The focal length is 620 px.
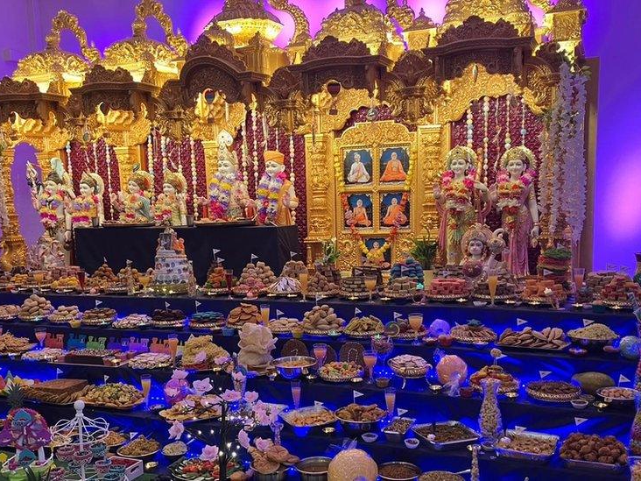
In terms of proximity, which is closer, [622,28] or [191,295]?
[191,295]

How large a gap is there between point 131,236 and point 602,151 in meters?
5.79

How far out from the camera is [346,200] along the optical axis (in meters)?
8.24

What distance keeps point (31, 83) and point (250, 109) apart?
281 centimetres

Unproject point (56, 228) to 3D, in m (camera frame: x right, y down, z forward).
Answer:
(-3.61, -0.17, 8.36)

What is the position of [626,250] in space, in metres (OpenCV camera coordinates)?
(3.66, 0.12, 7.49)

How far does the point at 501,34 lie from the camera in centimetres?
530

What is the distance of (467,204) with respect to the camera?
6.47 meters

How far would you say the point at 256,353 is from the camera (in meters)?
4.24

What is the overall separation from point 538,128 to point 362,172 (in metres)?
2.19

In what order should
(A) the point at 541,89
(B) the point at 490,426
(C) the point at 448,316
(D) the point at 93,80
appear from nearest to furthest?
(B) the point at 490,426 → (C) the point at 448,316 → (A) the point at 541,89 → (D) the point at 93,80

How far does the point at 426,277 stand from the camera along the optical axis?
5718 millimetres

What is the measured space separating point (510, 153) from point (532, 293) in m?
2.09

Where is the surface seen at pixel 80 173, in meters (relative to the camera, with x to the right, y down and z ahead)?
(-3.96, -1.11, 10.07)

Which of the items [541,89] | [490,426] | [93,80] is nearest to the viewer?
[490,426]

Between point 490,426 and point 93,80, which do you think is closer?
point 490,426

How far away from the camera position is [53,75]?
308 inches

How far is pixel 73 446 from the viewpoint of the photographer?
130 inches

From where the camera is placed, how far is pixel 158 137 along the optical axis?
9.31m

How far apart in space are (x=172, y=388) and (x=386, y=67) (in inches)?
138

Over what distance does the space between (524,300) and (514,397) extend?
3.18 feet

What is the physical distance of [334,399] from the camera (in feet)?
13.3

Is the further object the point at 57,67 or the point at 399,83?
the point at 57,67
